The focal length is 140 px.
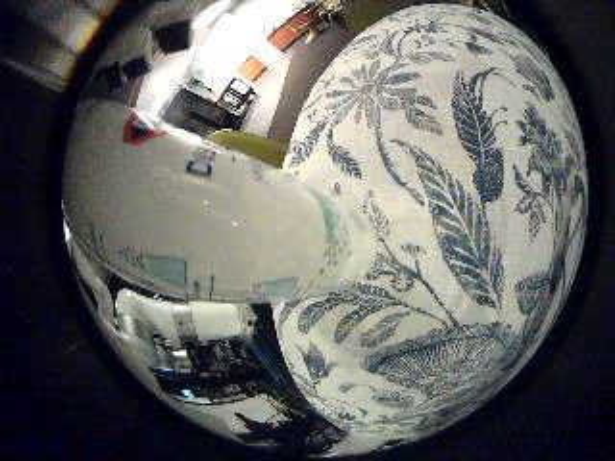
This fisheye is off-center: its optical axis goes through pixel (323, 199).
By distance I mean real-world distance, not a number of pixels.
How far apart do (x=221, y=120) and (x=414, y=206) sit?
3763 mm

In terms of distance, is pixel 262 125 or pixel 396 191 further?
pixel 262 125

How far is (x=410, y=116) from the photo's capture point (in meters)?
0.09

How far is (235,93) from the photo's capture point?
8.724 ft

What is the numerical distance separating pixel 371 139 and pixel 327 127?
0.05 m

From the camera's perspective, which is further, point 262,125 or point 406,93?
point 262,125

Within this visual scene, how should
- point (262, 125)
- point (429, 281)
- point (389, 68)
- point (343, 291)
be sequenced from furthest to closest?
point (262, 125) > point (389, 68) > point (343, 291) > point (429, 281)

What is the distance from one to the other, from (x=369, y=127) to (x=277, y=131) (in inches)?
88.32

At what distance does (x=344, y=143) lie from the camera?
0.12m

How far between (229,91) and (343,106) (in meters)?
4.10

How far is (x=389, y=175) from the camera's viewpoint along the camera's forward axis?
95 mm

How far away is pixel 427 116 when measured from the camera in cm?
8.5

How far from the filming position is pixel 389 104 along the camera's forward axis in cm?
10.6

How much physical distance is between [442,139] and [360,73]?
122 mm

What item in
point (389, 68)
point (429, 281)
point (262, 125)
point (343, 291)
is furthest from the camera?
point (262, 125)

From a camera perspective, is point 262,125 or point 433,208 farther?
point 262,125

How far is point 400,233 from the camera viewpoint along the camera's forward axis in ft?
0.27

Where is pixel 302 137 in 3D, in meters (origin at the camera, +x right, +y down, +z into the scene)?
(-0.028, -0.066, 0.161)

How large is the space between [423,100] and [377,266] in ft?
0.42

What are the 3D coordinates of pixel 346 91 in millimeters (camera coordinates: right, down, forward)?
(23, -113, 138)

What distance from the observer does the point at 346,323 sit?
81mm

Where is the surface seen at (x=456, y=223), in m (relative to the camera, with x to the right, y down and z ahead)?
(0.074, 0.017, 0.063)

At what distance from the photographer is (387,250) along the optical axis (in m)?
0.08
